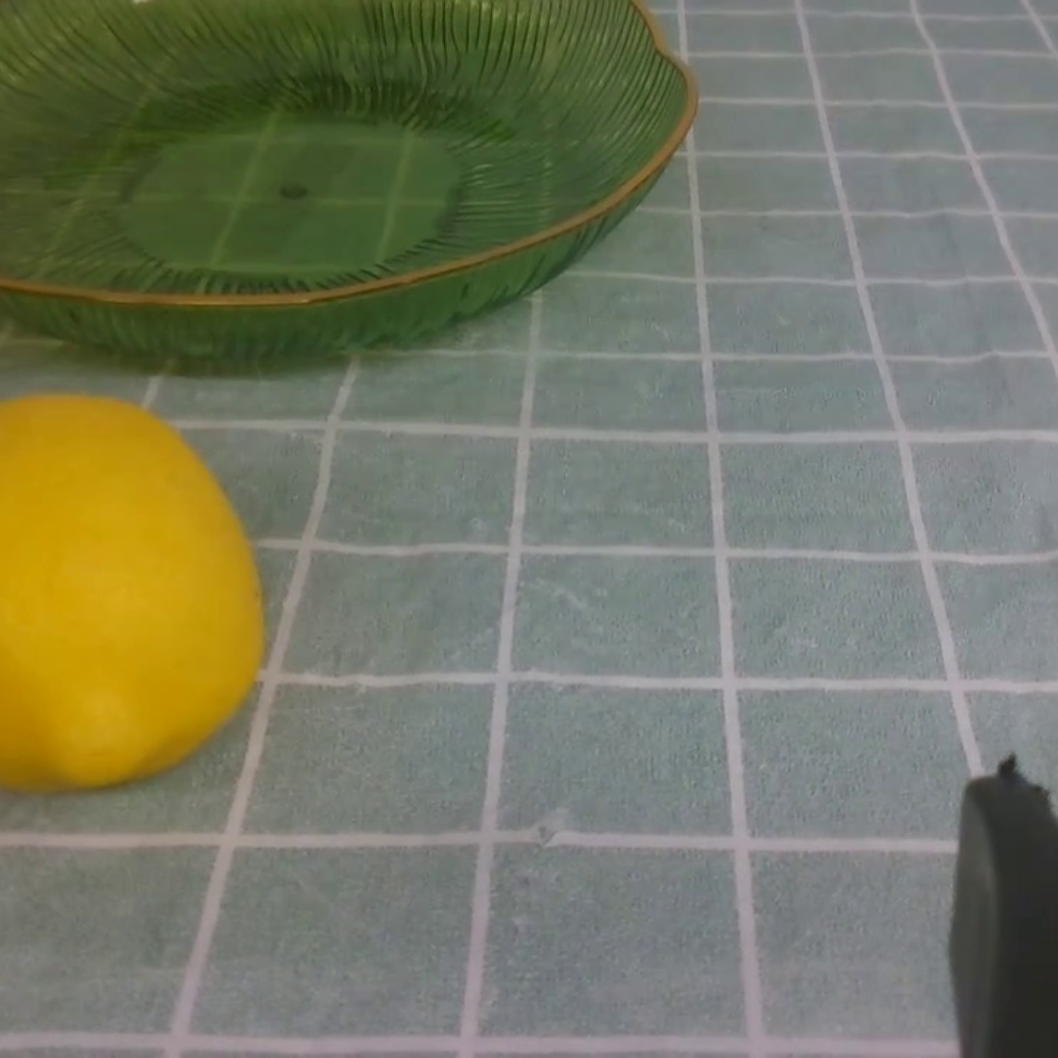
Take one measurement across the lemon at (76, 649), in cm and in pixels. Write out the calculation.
True size: about 7.6 cm
Endpoints: (26, 396), (104, 786)
Size in pixels = sqrt((104 - 26)^2 + (786 - 396)^2) = 398 px
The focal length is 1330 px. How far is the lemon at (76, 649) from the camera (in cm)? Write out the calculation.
Depth = focal length * true size / size in pixels = 1330 * 7.6 / 398 = 25.4 cm
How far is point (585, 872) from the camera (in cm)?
24.8
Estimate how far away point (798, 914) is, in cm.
24.3
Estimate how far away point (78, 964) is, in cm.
23.3
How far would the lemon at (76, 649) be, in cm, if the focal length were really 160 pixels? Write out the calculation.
Depth = focal length * true size / size in pixels = 160 * 7.6 / 398 = 3.1 cm
